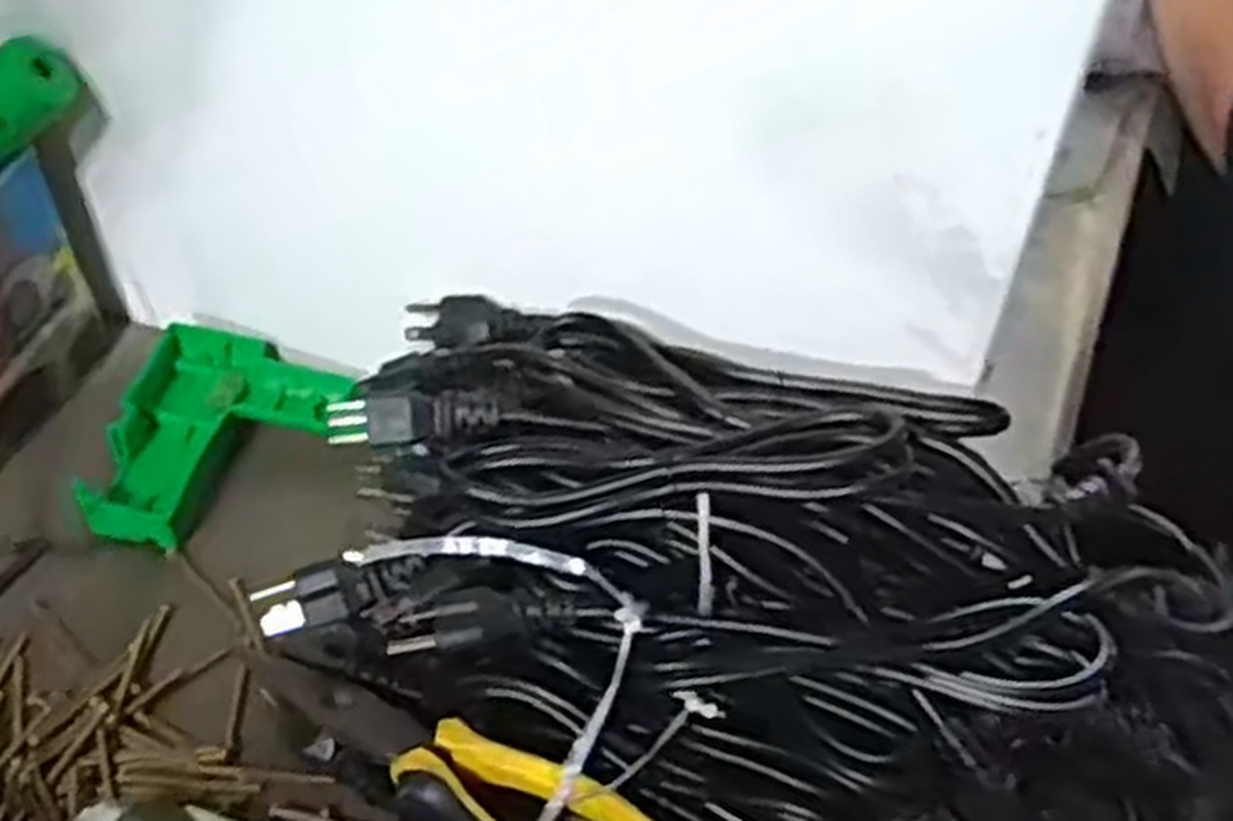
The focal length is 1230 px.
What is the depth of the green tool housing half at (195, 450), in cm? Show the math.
Edges: (272, 342), (141, 548)
True span: about 11.6 cm
Span in the image = sqrt((272 - 141)^2 + (548 - 342)^2) = 244 px
Distance from the camera = focal length * true span / span in the image = 1230 * 11.6 / 244 = 58.5 cm
